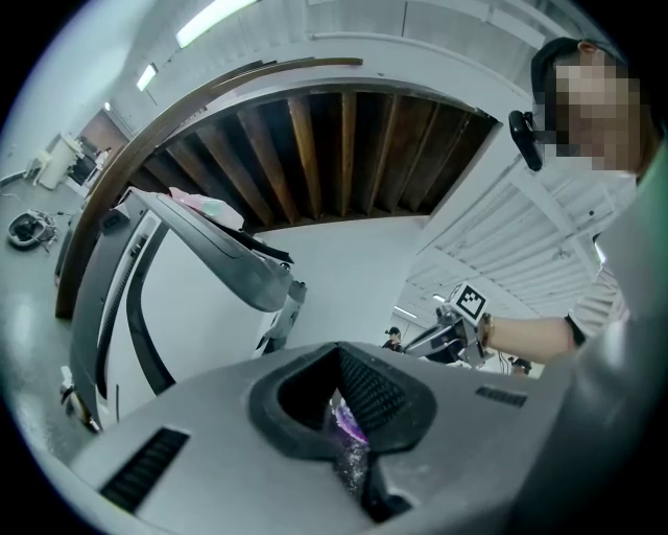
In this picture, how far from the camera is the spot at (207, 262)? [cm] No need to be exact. 26cm
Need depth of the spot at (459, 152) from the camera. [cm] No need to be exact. 91cm
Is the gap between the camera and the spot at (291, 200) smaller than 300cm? yes
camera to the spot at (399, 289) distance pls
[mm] 1540mm
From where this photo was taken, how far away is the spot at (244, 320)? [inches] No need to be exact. 12in
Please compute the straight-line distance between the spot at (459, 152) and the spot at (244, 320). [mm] 1721mm
